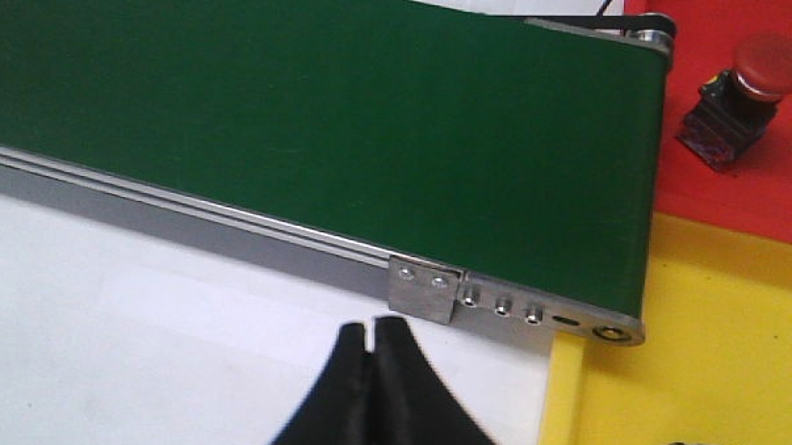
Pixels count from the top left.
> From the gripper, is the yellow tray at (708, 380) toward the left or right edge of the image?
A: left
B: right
B
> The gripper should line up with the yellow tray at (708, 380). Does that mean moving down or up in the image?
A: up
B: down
B
